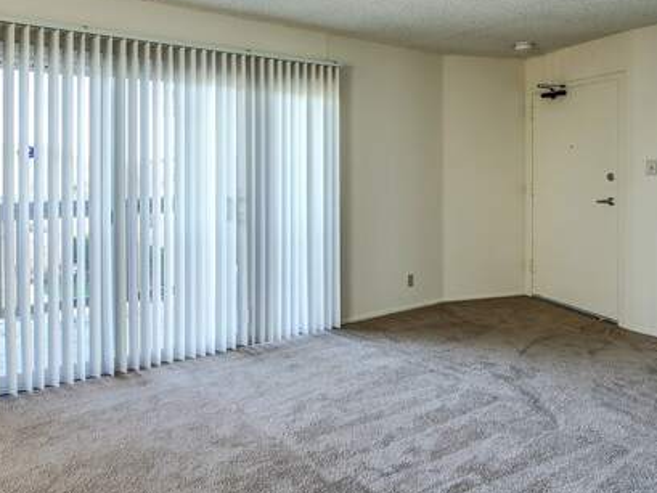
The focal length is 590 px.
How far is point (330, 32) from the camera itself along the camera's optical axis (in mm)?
4662

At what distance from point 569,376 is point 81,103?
11.3 ft

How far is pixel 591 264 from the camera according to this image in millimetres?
5613

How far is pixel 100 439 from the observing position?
274cm

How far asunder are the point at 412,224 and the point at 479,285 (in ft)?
3.58

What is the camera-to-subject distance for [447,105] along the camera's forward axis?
5.79 m

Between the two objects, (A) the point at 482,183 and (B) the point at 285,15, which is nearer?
(B) the point at 285,15

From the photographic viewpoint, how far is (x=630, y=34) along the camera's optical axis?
16.4 ft

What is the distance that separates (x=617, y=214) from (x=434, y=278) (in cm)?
163

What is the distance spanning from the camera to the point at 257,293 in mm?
4339

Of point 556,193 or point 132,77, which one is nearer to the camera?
point 132,77

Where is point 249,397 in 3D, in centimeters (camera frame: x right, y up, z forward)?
(-45, -86, 334)

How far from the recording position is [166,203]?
3.75m

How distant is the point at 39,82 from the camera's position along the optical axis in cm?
313

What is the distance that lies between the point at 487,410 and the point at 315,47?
291 cm

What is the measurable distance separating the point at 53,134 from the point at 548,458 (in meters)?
3.03

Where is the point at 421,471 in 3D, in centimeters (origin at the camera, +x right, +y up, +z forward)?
(38, -95, 261)

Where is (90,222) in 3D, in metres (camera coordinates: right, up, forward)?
(-1.44, 0.14, 3.40)

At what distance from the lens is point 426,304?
5.75 meters

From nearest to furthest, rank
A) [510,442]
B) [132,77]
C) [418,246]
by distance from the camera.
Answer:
[510,442] < [132,77] < [418,246]

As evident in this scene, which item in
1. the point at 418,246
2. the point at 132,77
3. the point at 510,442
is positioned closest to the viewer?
the point at 510,442

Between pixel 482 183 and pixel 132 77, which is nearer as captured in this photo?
pixel 132 77

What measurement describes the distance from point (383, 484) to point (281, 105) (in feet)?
9.21
